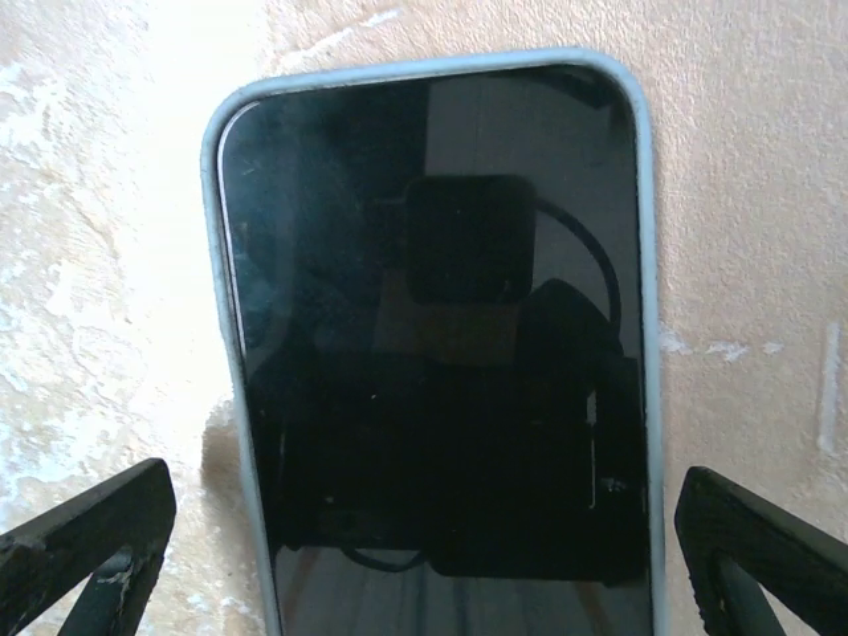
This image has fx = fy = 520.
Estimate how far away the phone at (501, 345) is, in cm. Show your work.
Real span ≈ 7.7 cm
Edges: (229, 357), (657, 339)
Span in the image = √((657 - 229)² + (357 - 339)²) = 428 px
Distance from the camera = focal length · real span / span in the image = 520 · 7.7 / 428 = 9.4 cm
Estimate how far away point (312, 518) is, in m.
0.100
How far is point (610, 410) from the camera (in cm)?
9.2
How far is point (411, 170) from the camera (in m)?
0.088
